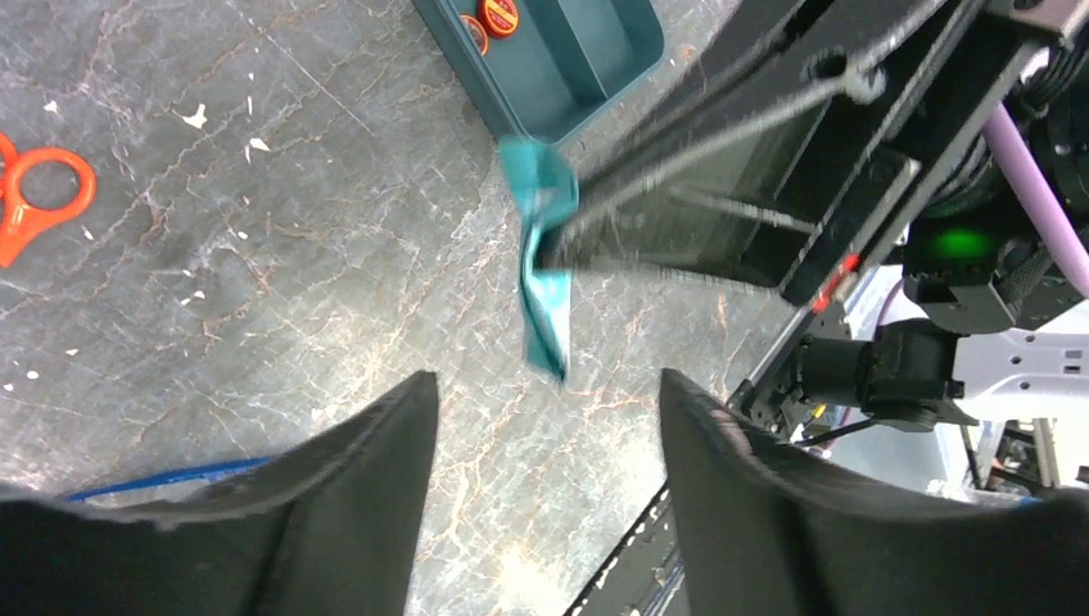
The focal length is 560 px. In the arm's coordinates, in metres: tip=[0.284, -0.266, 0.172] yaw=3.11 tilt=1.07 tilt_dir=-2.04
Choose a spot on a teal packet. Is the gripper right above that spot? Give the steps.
Teal packet: at (550, 303)
Going straight down, the gripper lands at: (353, 357)
Gap right in the picture: about -0.003 m
Gap up in the picture: about 0.020 m
Picture right, in the arm's axes = (cos(yaw), sin(yaw)) = (cos(3.11), sin(3.11)) = (-1.000, 0.032)
Picture up, in the arm's axes = (-sin(yaw), cos(yaw)) = (-0.032, -1.000)
Move = gap right * picture right + gap up * picture up = -0.003 * (-1.000, 0.032) + 0.020 * (-0.032, -1.000) = (0.002, -0.020) m
New position = tip + move = (0.284, -0.266) + (0.002, -0.020) = (0.286, -0.286) m
Distance to move = sqrt(0.002^2 + (-0.020)^2) = 0.02010 m
Lined up (within 0.02 m)? 0.02010 >= 0.02, so no
